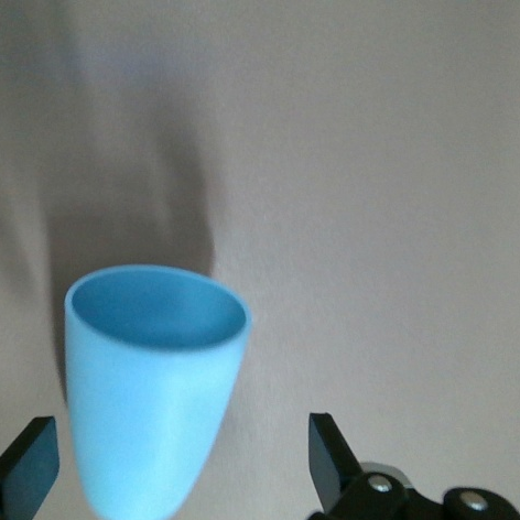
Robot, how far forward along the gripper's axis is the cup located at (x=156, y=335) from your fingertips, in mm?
42 mm

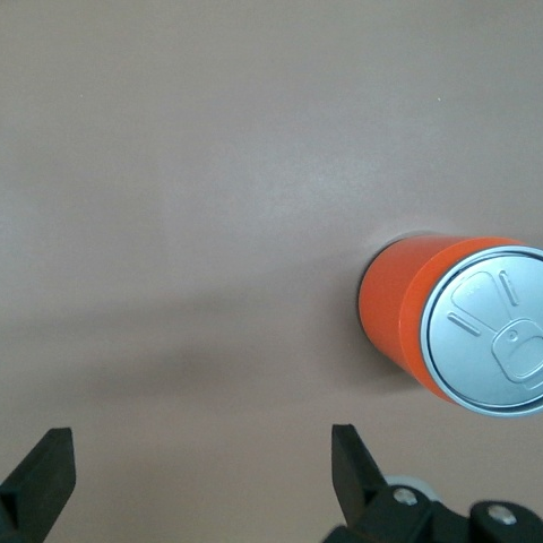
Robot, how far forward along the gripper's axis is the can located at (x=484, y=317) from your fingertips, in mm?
246 mm

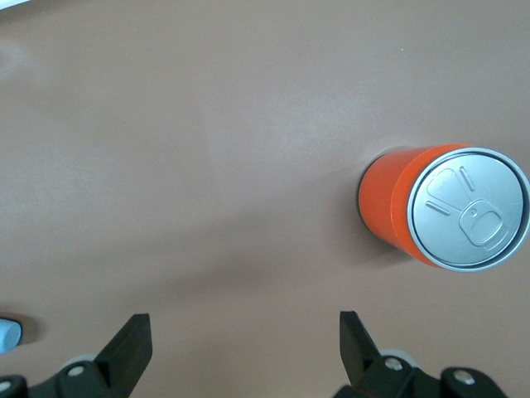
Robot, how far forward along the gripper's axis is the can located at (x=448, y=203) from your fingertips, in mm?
255 mm

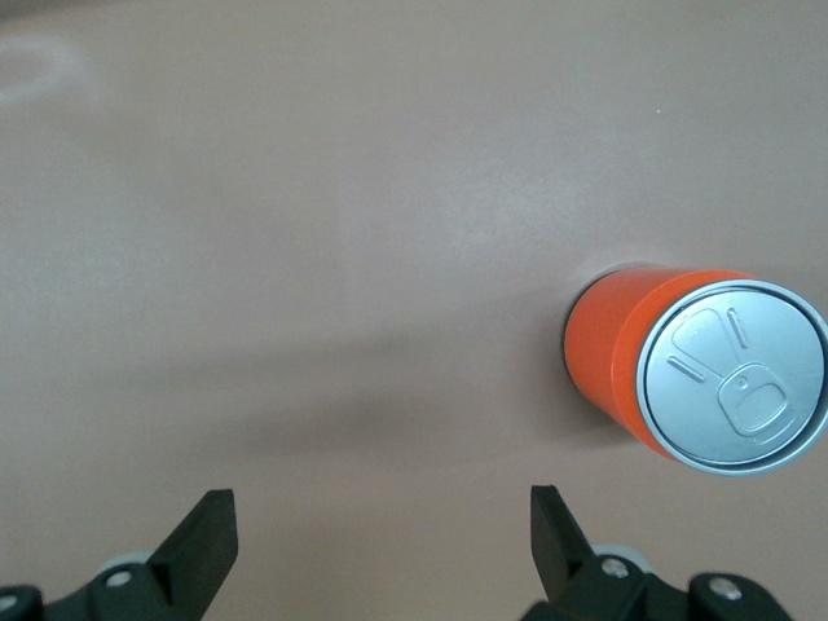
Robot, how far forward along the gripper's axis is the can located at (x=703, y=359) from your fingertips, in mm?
246 mm

